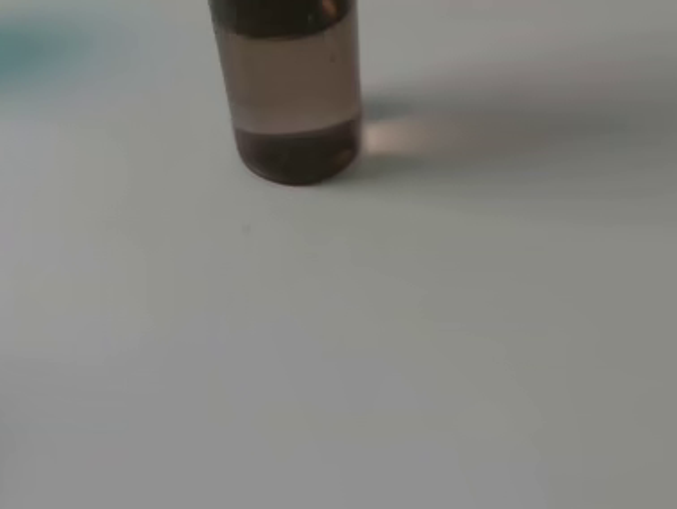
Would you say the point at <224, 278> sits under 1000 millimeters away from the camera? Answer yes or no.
yes
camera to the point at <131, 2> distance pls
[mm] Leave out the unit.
605
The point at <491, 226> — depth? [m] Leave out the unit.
0.493
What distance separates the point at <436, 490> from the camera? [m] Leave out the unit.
0.408
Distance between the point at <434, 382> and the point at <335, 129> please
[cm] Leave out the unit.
12.8
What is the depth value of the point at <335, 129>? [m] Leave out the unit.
0.496
